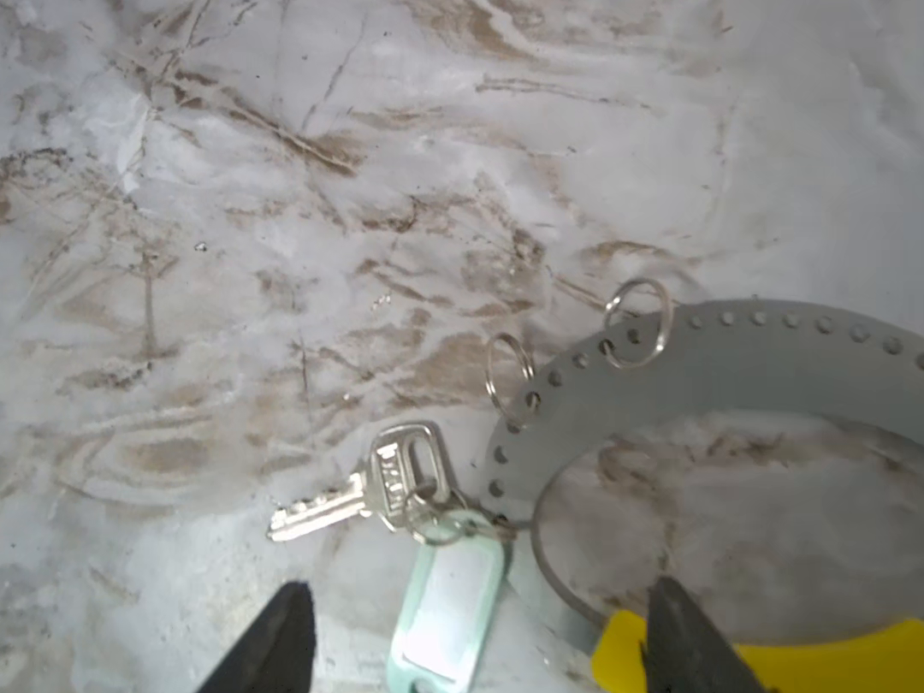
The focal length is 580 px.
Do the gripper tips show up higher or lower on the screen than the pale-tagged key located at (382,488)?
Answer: The gripper tips are lower in the camera image.
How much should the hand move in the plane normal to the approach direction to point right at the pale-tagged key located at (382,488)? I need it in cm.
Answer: Go 2.5 centimeters to the left and 3.3 centimeters down.
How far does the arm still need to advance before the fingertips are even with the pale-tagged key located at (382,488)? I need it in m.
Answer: About 0.058 meters.
